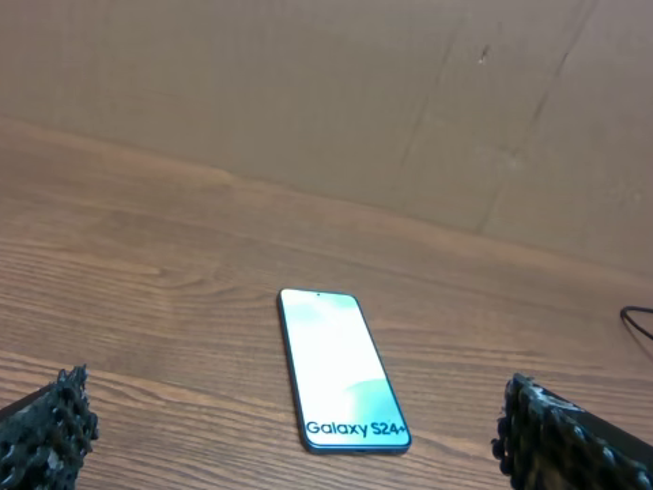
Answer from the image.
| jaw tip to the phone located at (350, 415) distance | 0.221 m |
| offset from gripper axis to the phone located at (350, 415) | 0.035 m to the right, 0.161 m down |
